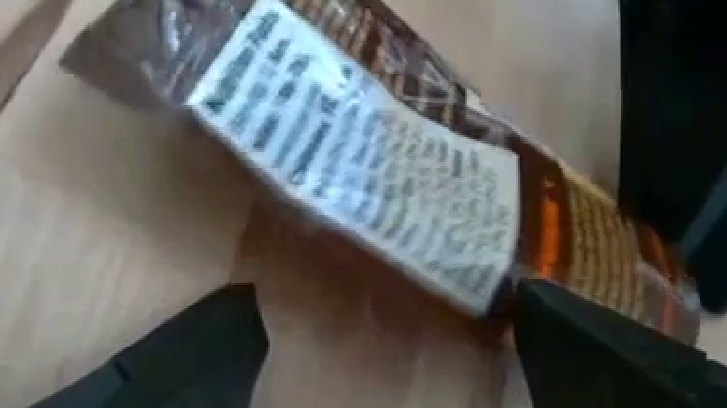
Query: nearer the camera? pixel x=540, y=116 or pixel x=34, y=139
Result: Pixel x=34, y=139.
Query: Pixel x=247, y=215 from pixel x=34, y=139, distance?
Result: Around 3.6 cm.
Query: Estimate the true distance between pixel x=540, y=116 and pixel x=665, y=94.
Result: Around 3.0 cm.
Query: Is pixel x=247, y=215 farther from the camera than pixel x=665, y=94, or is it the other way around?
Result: Pixel x=665, y=94.
